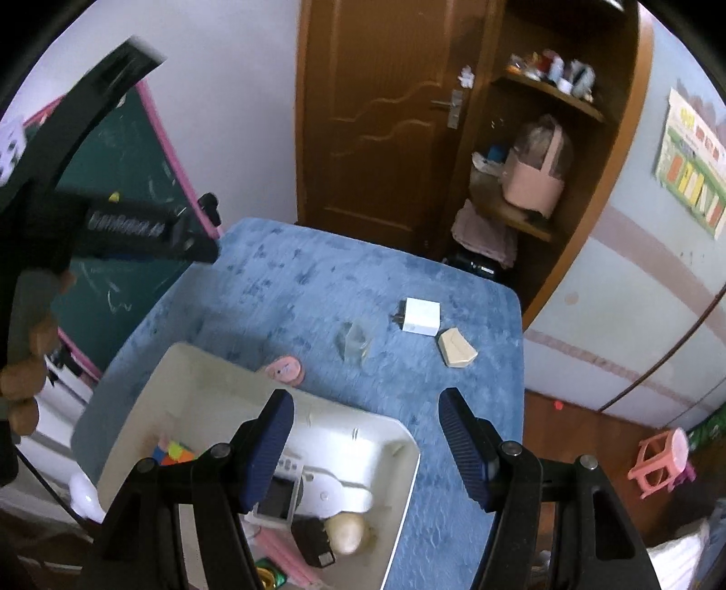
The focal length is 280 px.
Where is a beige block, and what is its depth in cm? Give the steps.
Position in the image: (455, 349)
Endpoints: (440, 333), (468, 365)
Span in pixels = √((468 - 440)² + (365 - 333)²) = 43 px
Physical span ≈ 6.4 cm
Depth = focal length · physical span / span in pixels = 280 · 6.4 / 43 = 41.7 cm
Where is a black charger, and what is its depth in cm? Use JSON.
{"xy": [313, 542], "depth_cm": 21.6}
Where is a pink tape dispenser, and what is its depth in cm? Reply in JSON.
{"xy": [286, 369], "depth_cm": 36.1}
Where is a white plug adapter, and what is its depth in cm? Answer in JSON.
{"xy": [420, 315], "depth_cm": 42.3}
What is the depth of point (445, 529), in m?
0.25
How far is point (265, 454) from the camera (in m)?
0.08
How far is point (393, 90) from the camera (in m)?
0.94
